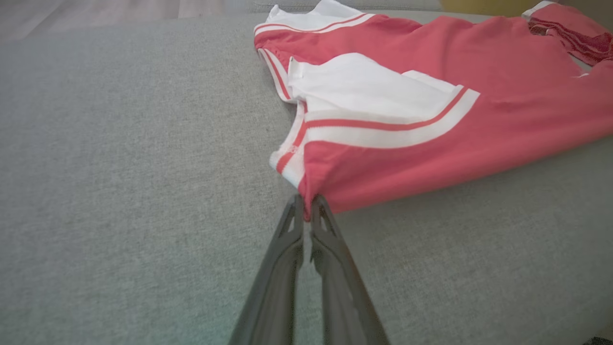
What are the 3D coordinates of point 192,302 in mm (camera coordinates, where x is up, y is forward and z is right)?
(-58, 110, -55)

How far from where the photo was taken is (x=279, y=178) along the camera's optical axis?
0.15 meters

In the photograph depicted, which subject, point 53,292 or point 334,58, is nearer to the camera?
point 53,292

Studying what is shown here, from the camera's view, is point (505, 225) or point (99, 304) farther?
point (505, 225)

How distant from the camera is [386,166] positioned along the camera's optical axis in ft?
0.42

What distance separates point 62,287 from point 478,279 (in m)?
0.22

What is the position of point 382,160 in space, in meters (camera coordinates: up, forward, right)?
(0.012, 0.126, 0.041)

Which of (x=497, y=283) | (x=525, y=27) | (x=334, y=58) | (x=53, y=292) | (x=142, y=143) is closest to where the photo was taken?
(x=53, y=292)

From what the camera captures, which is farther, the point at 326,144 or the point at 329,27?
the point at 329,27

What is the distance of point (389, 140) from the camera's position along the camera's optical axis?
5.01 inches

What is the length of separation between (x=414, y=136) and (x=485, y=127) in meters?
0.07

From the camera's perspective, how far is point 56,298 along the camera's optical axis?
0.10 m

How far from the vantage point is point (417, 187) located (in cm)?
13.5

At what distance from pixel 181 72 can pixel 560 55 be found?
0.44 meters

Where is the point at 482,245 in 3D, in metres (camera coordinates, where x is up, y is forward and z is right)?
(-0.039, 0.141, 0.109)

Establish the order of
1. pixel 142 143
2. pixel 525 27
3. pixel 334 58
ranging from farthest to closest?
pixel 525 27, pixel 334 58, pixel 142 143

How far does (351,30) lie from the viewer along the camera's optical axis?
0.26m

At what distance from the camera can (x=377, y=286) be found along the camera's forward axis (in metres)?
0.12

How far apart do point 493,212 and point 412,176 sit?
0.234 feet

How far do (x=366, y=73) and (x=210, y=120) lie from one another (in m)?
0.13

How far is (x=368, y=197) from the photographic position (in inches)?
4.86

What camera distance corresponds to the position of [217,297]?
11.2 cm

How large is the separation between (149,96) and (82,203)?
0.320 feet
